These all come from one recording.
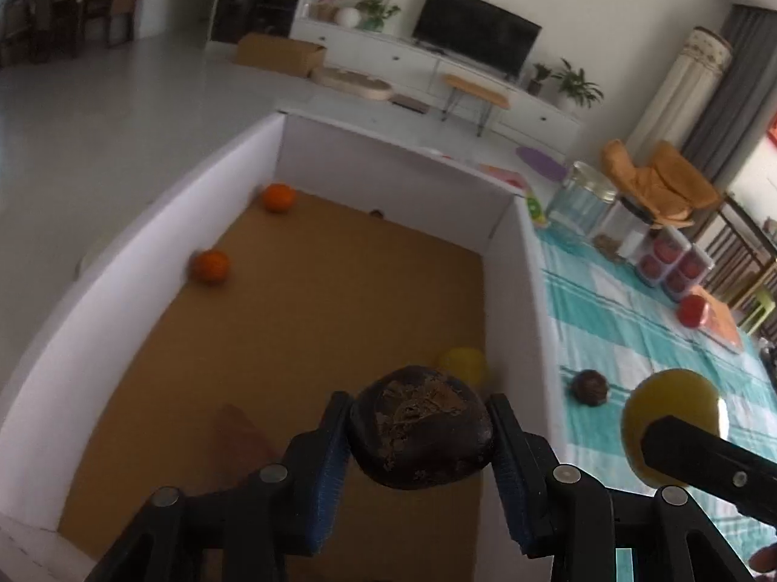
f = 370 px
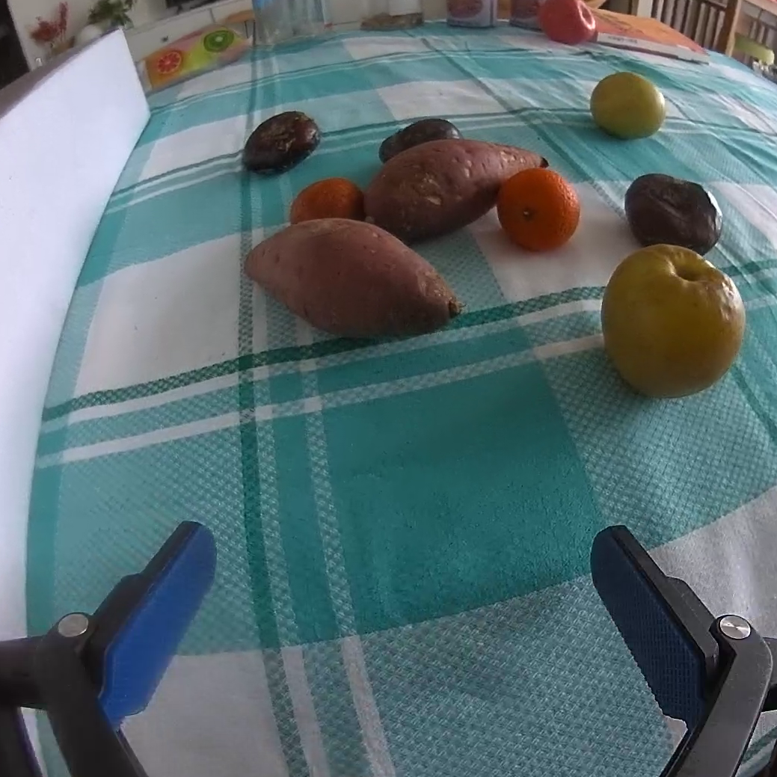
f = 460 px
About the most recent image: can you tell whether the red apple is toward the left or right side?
right
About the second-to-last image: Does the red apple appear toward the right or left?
right
